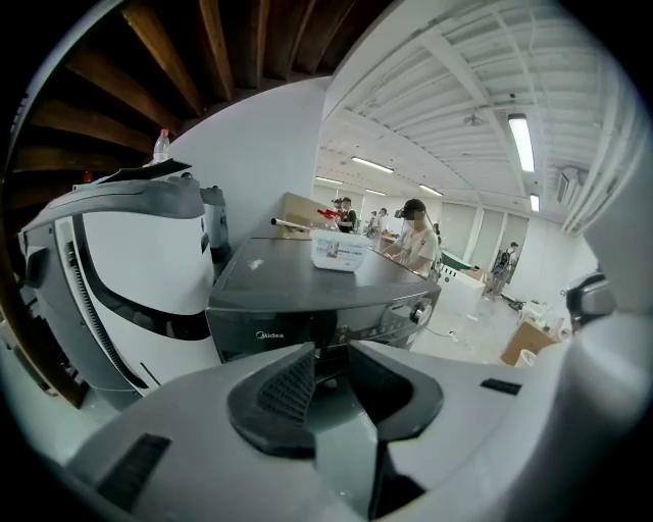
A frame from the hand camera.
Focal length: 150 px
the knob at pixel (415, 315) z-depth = 37.1 cm
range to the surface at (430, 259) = 106.3 cm
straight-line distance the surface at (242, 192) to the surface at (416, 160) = 367.8 cm
